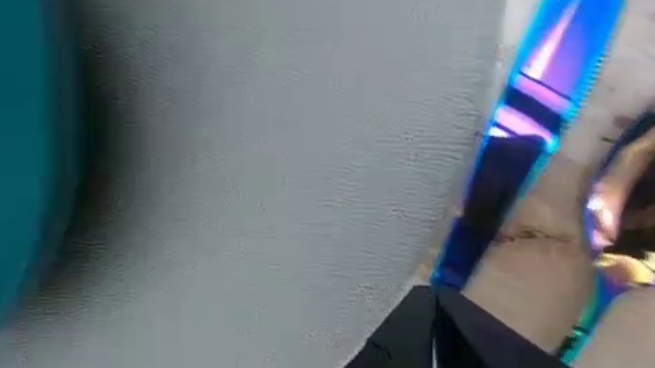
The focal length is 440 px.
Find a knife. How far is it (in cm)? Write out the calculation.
Pixel: (565, 45)
Opposite edges: (492, 116), (559, 144)
Apparent span = sqrt((559 - 492)^2 + (144 - 116)^2) = 73 px
Real span ≈ 2.0 cm
Depth = focal length * real span / apparent span = 440 * 2.0 / 73 = 12.1 cm
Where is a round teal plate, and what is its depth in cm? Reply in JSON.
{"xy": [12, 101], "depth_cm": 15.4}
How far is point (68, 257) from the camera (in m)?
0.164
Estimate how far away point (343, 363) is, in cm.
14.4
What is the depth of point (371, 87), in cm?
13.1
